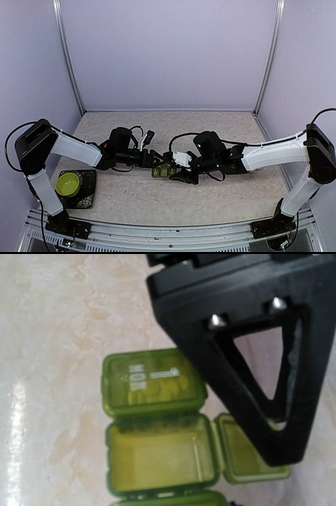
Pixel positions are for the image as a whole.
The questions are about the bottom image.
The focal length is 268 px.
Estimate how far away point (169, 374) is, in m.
0.096
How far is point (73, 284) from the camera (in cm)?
27.3
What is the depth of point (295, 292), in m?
0.075
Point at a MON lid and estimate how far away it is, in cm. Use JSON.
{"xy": [152, 382], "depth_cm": 9.4}
